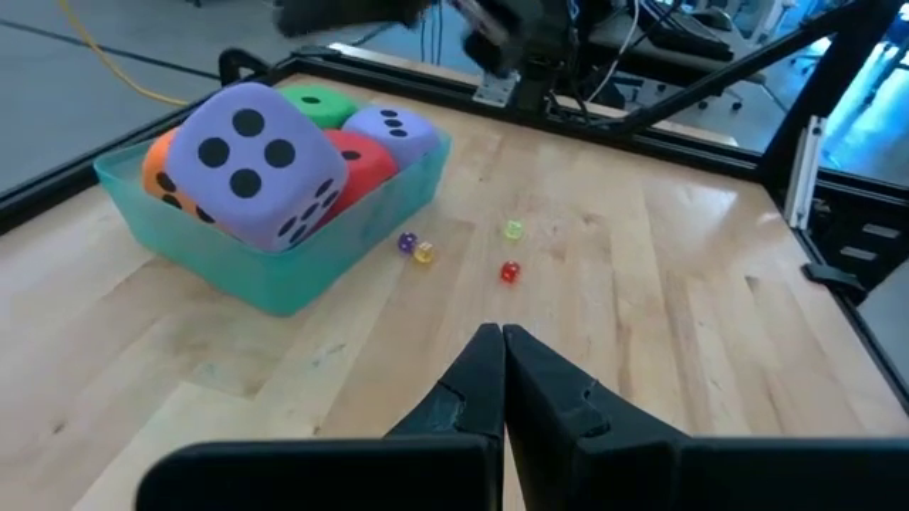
> With the picture turned half a revolution, where would the red die near 371,165 lie relative to the gripper, right or left? Answer in JSON.
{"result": "right"}
> With two side-by-side cameras at this spot, which would have the smaller pixel offset between views: the purple die near 257,165 or the green die near 323,104? Answer in JSON.
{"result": "the green die"}
